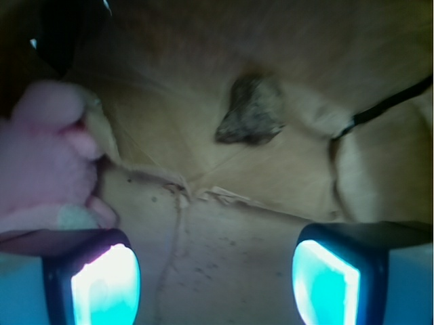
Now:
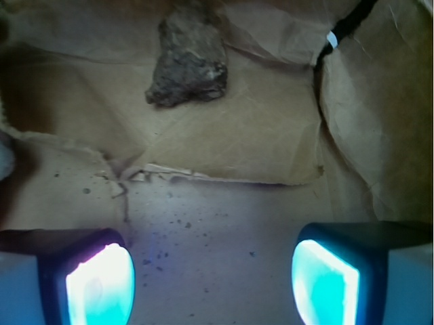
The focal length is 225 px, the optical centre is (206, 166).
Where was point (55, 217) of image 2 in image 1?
[119, 218]
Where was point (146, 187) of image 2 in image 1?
[204, 206]
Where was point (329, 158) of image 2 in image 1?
[336, 206]
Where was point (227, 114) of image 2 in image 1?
[271, 160]
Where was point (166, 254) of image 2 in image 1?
[214, 265]
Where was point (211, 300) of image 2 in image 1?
[244, 311]
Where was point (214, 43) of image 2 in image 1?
[282, 109]
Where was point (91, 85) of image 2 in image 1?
[171, 113]
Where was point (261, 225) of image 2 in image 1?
[286, 251]
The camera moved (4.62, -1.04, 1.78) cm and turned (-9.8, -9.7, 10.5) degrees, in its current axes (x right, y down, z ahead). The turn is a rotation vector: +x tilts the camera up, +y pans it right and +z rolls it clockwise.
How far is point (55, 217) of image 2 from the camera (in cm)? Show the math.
In image 1: (119, 218)
Lens distortion: too large to triangulate
Depth ~ 9.2 cm
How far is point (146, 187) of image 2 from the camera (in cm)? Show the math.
In image 1: (204, 206)
Lens distortion: small
Without the rotation = (204, 206) rotated by (9.8, 9.7, -10.5) degrees = (246, 164)
Parallax in x = 246 - 146 = 100 px
Pixels from centre = 246 - 206 = 40 px
Depth = (focal length * move right - pixels from centre * move ahead) / parallax = (225 * 4.62 - 40 * 1.78) / 100 = (1039.5 - 71.2) / 100 = 968.3 / 100 = 9.7 cm
